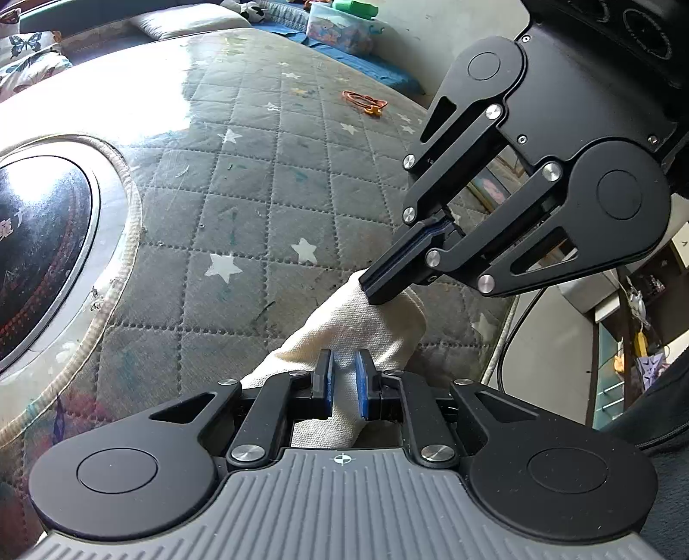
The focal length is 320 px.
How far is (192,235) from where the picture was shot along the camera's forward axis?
207 mm

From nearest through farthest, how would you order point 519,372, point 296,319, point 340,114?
1. point 296,319
2. point 340,114
3. point 519,372

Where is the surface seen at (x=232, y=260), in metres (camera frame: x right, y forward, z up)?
(-0.073, 0.206, 0.017)

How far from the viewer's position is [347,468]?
0.185ft

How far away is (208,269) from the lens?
0.20 meters

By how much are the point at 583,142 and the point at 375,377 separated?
0.394 feet

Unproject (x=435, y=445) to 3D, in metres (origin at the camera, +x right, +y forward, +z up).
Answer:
(0.020, 0.063, -0.035)

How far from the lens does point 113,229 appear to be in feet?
0.62

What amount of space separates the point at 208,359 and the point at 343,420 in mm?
81

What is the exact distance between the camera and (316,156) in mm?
298

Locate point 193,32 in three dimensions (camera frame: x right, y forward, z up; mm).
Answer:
(-790, 1173, 1344)

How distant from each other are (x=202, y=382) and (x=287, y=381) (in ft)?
0.27

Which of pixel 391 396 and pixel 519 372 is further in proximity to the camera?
pixel 519 372

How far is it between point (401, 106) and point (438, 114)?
0.38 metres

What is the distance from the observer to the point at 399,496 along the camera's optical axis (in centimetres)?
4.7

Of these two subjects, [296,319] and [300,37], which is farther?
[300,37]

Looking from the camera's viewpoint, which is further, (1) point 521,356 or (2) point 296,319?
(1) point 521,356

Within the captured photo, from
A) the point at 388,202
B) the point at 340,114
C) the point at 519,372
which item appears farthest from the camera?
the point at 519,372

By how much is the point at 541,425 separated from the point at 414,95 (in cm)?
213.6

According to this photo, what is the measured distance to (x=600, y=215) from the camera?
0.08 metres

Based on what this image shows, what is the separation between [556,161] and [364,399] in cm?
11.3

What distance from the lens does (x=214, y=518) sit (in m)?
0.04

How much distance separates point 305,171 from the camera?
27.9 cm
